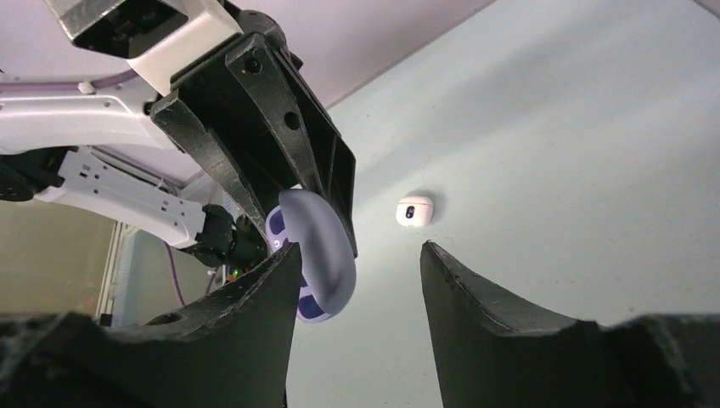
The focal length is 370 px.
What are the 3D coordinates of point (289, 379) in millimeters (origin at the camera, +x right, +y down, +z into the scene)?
(-111, 260, 544)

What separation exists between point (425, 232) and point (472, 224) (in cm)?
6.7

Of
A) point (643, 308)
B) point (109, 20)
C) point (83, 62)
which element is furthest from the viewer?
point (83, 62)

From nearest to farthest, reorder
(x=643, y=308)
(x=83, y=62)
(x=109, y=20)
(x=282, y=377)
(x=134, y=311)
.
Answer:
(x=282, y=377) → (x=109, y=20) → (x=643, y=308) → (x=83, y=62) → (x=134, y=311)

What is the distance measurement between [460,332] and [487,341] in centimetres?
2.0

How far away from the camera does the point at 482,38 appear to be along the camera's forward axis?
609mm

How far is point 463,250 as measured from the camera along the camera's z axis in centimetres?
48.2

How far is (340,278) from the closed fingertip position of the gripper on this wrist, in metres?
0.021

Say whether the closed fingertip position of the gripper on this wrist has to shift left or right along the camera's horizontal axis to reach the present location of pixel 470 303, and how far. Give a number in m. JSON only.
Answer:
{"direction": "right", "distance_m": 0.026}

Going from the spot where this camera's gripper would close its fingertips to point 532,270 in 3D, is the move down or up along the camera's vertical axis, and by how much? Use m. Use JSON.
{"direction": "down", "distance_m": 0.059}

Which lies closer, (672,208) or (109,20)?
(109,20)

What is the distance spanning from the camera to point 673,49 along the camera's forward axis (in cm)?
44.3

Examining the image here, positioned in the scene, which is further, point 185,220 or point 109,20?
point 185,220

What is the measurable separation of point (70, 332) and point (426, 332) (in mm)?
467

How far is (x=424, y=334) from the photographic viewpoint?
1.526ft

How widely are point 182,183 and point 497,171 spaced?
2.524 feet

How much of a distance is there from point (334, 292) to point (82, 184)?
427 millimetres

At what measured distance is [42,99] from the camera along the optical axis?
31.5 cm

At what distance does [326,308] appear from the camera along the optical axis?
6.34 inches

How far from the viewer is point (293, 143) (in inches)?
7.77

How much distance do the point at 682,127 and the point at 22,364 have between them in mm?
549

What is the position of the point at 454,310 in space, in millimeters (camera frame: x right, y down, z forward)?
(24, 27, 95)

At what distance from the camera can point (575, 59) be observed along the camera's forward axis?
19.97 inches

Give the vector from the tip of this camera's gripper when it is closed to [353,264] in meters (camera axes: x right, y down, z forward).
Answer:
(-0.004, 0.010, 0.017)

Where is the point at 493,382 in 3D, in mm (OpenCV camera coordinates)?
(25, 33, 68)

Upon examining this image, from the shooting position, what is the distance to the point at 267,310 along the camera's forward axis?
0.094 m
